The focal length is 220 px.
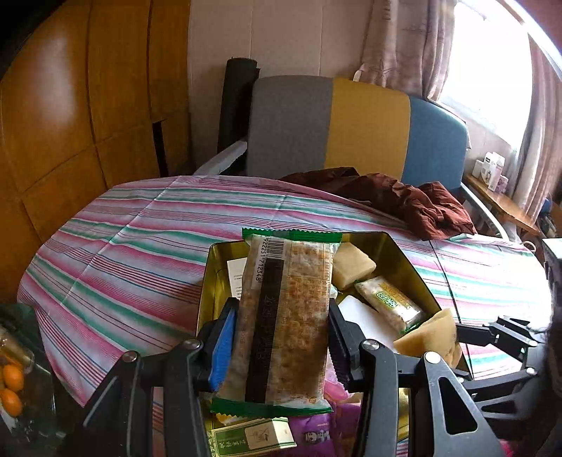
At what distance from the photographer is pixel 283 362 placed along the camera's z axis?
89 millimetres

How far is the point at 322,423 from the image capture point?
0.137 m

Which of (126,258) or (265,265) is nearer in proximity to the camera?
(265,265)

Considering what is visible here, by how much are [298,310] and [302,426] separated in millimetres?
128

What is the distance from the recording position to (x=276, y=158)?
3.175 feet

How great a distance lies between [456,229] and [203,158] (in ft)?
4.828

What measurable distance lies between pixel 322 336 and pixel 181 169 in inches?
54.93

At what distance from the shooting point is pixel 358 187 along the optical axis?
49.8 centimetres

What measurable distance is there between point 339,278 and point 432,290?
184mm

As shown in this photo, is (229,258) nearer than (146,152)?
Yes

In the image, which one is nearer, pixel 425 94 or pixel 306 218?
pixel 306 218

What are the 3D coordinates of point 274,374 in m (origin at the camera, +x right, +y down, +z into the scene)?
(-0.002, 0.059, 0.086)

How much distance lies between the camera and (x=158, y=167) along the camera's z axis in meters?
1.000

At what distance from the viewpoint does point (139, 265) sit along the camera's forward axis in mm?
321

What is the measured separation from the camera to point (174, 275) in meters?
0.311

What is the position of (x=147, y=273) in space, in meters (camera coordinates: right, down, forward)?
(-0.220, 0.046, 0.309)

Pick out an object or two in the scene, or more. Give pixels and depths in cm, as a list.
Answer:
- striped bed [123,246]: 35.6 cm
- cracker packet [284,316]: 9.9 cm

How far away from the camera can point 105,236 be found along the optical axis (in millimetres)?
379
